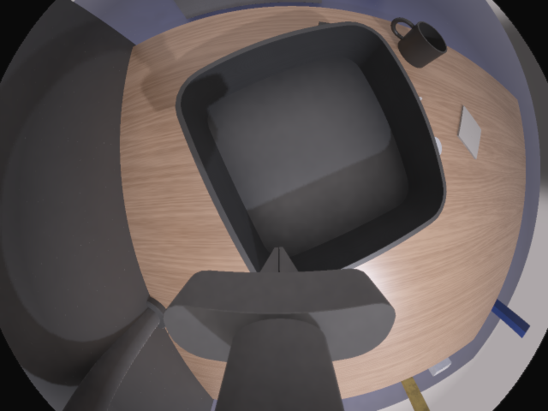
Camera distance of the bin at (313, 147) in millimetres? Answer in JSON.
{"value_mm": 258}
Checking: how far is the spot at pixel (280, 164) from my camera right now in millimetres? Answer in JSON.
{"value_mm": 265}
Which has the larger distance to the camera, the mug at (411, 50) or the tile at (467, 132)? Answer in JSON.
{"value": "tile"}
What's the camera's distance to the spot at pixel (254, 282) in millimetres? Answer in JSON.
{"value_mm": 83}
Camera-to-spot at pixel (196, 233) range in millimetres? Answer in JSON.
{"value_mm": 292}
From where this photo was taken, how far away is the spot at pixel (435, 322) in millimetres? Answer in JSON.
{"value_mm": 327}
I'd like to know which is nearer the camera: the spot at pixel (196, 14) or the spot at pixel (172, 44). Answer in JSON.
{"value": "spot at pixel (172, 44)"}
